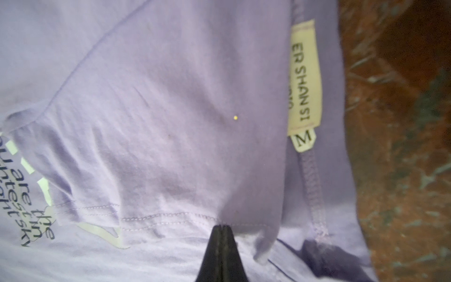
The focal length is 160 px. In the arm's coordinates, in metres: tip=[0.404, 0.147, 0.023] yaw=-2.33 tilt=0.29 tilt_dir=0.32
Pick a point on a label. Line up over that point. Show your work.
Label: at (306, 88)
Going straight down, the gripper lands at: (220, 223)
Offset right in the picture ~ 0.037 m
Offset up in the picture ~ 0.077 m
Picture right, in the arm's axes = (cos(yaw), sin(yaw)) = (cos(-2.33), sin(-2.33)) = (-0.688, -0.725)
Picture up, in the arm's axes = (-sin(yaw), cos(yaw)) = (0.725, -0.688)
Move = offset right * picture right + offset up * picture up = 0.037 * (-0.688, -0.725) + 0.077 * (0.725, -0.688) = (0.030, -0.080) m
New position = tip + move = (0.404, 0.147) + (0.030, -0.080) = (0.434, 0.067) m
Distance to move = sqrt(0.030**2 + (-0.080)**2) = 0.085 m
Already lined up (within 0.02 m)? 0.085 >= 0.02, so no
